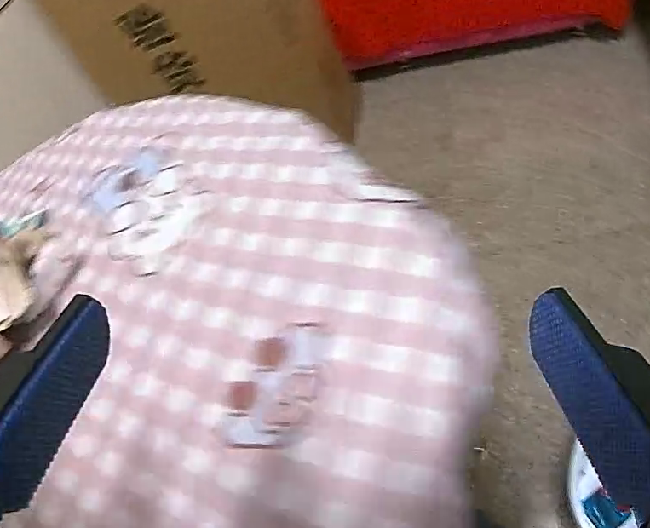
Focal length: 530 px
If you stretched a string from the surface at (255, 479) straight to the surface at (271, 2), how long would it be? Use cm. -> I get 90.9 centimetres.
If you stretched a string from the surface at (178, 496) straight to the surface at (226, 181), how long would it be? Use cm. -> I get 19.1 centimetres.
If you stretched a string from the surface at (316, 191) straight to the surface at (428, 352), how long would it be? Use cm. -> I get 11.7 centimetres.
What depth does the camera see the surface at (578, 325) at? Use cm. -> Around 10.0 centimetres.
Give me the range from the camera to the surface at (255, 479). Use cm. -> Roughly 21.5 centimetres from the viewpoint.
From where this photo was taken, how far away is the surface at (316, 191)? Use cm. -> About 29.0 centimetres from the camera.
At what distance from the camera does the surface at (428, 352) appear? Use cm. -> Roughly 21.7 centimetres from the viewpoint.
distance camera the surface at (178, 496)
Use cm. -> The surface at (178, 496) sits about 22.2 centimetres away.
